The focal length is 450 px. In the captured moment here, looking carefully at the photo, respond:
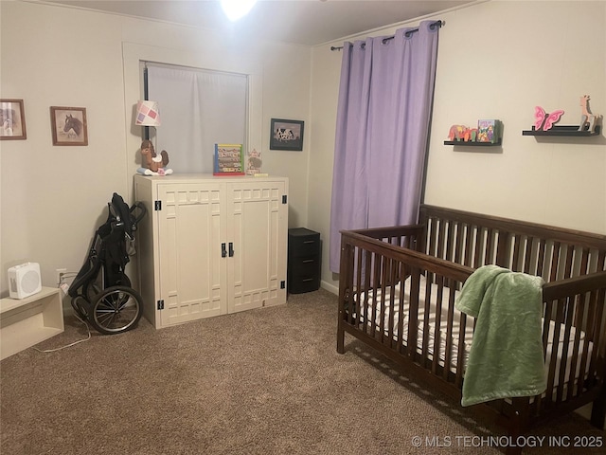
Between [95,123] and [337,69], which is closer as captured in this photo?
[95,123]

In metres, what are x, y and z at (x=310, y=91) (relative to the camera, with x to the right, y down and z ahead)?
(0.07, -1.30, 4.30)

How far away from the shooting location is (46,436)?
6.82ft

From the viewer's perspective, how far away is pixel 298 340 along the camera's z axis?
3.16 m

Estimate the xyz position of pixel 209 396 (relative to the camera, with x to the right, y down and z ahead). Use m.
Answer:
(-0.51, 0.92, 2.45)

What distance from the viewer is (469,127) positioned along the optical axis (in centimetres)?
290

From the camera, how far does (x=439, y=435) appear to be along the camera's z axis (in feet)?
7.17

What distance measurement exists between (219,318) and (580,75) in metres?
2.82

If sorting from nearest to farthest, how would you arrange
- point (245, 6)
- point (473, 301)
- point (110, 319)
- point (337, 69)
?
point (473, 301) < point (245, 6) < point (110, 319) < point (337, 69)

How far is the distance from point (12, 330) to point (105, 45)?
208 centimetres

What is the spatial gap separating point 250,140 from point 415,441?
2800 millimetres

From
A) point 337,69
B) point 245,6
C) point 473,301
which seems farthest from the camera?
point 337,69

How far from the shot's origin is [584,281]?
1.93 metres

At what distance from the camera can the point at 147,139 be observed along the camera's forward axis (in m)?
3.56

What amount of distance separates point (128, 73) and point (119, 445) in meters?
2.60

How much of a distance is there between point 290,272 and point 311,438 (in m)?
2.05

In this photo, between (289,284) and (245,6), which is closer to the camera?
(245,6)

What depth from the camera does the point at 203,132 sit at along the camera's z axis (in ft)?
12.6

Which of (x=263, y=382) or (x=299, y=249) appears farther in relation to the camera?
(x=299, y=249)

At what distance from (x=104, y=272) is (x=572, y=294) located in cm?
290

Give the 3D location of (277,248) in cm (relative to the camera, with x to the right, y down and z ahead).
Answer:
(-21, 18, 376)

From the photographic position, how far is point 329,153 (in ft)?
13.6

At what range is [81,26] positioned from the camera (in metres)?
3.20
